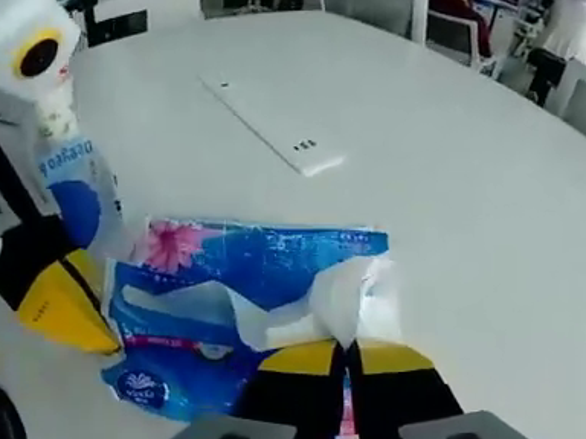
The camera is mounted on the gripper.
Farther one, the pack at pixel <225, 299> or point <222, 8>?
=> point <222, 8>
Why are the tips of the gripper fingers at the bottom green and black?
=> They aren't green and black; the gripper fingers at the bottom are yellow and black.
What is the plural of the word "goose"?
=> The plural of "goose" is "geese".
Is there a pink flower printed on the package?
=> Yes, a pink flower is printed on the package.
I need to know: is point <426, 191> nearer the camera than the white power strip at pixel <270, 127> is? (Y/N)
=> Y
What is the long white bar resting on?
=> The long white bar is resting on the white table.
